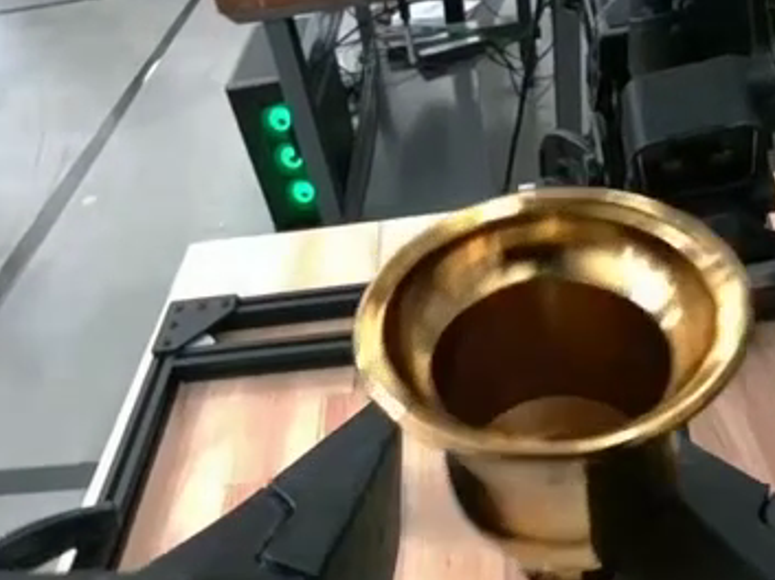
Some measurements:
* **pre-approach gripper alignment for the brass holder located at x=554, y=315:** Right by 0.2 in, up by 0.9 in
